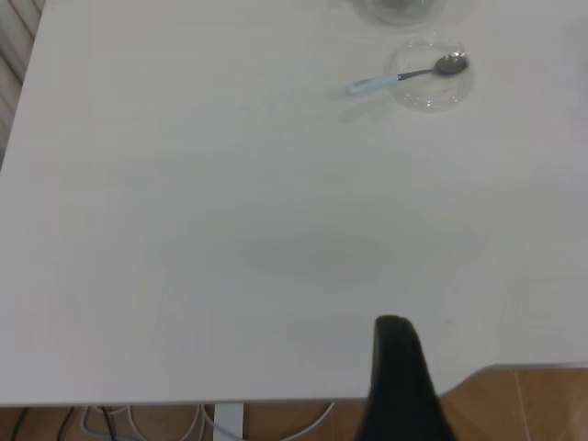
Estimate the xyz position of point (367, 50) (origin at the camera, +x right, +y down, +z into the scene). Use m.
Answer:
(0.070, -0.185, 0.591)

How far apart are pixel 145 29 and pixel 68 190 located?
0.669ft

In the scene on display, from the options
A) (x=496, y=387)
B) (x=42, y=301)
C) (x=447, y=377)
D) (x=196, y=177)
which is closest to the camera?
(x=447, y=377)

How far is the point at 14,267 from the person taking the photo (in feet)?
1.64

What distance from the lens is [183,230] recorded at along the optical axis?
1.670ft

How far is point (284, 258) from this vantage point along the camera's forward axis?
1.617ft

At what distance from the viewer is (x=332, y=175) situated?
52.8 centimetres

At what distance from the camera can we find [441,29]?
1.959 feet

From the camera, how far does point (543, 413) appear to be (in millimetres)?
1335

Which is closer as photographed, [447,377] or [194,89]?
[447,377]

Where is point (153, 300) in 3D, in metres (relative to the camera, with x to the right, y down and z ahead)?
(-0.125, 0.063, 0.481)

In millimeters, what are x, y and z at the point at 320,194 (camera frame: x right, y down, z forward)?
(18, -30, 520)

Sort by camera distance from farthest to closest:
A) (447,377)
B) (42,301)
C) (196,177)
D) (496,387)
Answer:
(496,387) > (196,177) > (42,301) > (447,377)

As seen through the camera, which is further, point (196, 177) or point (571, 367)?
point (196, 177)

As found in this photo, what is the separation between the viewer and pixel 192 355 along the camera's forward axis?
0.46 m

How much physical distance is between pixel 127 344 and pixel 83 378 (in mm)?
41

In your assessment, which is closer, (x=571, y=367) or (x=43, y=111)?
(x=571, y=367)

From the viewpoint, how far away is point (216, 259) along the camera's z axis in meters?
0.49

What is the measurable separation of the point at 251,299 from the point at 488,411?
1.06m

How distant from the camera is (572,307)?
1.524 feet

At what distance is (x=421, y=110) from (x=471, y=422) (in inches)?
39.64

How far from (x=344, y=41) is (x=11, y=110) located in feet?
1.20

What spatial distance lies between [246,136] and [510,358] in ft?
1.01
